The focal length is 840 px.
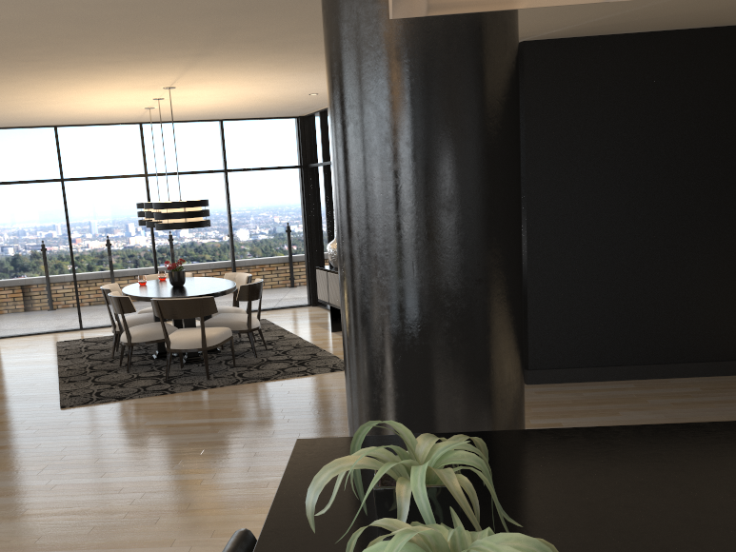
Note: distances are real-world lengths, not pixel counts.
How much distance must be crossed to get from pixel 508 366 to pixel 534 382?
12.4 feet

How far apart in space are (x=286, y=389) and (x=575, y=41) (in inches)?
145

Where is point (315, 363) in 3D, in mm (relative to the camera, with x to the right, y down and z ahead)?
(-521, 867, 8314)

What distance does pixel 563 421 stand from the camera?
19.4 feet

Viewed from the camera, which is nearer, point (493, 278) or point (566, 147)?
point (493, 278)

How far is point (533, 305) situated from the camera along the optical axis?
6.98 m

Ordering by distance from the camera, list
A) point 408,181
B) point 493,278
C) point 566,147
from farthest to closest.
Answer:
point 566,147
point 493,278
point 408,181

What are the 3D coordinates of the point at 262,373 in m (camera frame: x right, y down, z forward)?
(-1.01, 0.93, 7.98)

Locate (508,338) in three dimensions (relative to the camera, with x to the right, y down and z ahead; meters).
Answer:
(0.56, 0.25, 3.37)

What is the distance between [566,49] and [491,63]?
12.6 ft

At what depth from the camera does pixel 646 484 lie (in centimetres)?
174

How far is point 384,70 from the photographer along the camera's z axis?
3020 mm

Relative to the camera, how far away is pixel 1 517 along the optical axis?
181 inches

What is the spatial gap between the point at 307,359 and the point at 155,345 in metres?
2.32

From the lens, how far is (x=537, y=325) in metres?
6.99

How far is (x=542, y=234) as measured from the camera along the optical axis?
691 cm

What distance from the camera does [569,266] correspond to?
694cm

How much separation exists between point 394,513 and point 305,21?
14.8ft

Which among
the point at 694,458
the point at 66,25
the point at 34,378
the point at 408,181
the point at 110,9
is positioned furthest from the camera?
the point at 34,378

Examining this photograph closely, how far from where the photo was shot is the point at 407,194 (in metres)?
3.07

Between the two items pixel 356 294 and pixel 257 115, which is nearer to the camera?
pixel 356 294

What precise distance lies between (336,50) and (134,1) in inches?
77.1

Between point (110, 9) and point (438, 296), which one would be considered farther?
point (110, 9)
